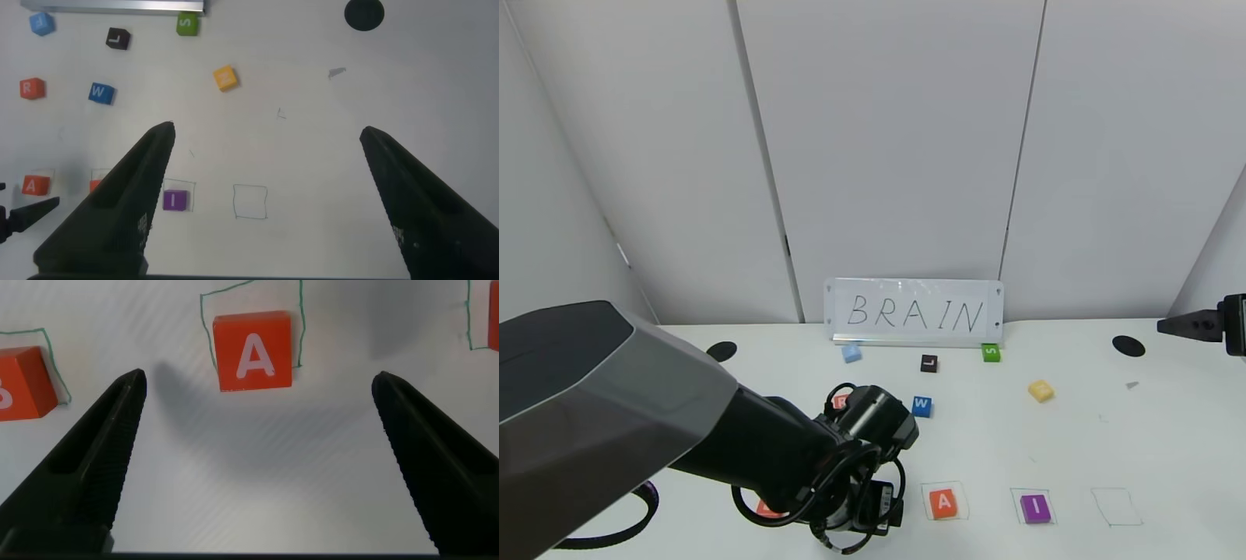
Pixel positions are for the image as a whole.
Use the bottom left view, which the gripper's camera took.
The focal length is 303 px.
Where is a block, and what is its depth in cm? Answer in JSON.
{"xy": [254, 350], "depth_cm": 11.8}
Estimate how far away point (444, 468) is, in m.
0.08
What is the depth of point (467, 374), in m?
0.14
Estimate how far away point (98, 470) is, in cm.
8.2
